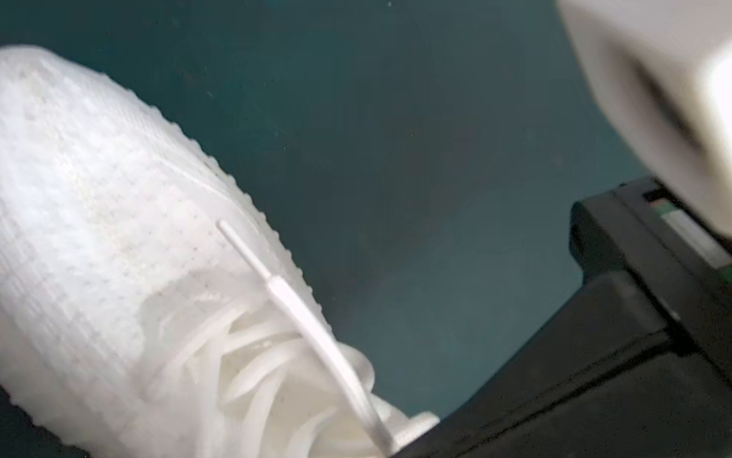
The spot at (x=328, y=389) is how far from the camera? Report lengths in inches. Approximately 5.5 inches.
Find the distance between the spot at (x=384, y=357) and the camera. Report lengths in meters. I'd estimate 0.230 meters.
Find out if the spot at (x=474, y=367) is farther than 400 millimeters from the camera No.
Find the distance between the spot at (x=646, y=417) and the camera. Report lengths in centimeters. Its depth is about 9.4 centimeters.
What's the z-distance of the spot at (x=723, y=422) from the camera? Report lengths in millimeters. Roughly 87 millimeters from the viewpoint.
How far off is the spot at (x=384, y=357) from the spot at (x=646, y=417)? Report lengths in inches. Around 5.7 inches, point to point.
